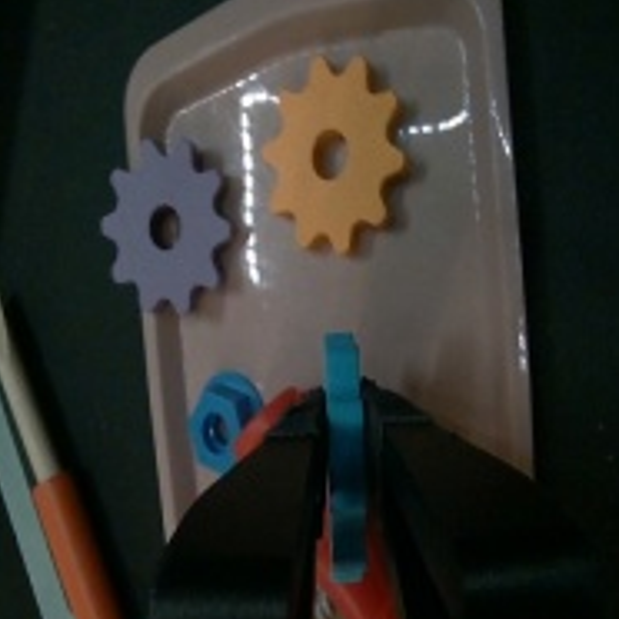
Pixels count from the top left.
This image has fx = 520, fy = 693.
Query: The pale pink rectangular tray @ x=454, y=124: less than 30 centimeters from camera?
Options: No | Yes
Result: Yes
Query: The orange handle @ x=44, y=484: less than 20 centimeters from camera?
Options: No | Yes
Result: No
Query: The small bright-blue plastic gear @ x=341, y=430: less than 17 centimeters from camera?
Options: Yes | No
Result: Yes
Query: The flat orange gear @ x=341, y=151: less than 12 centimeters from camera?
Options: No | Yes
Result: No
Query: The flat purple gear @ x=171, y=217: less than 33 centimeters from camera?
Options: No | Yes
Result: Yes
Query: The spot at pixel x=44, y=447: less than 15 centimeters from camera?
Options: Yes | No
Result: No
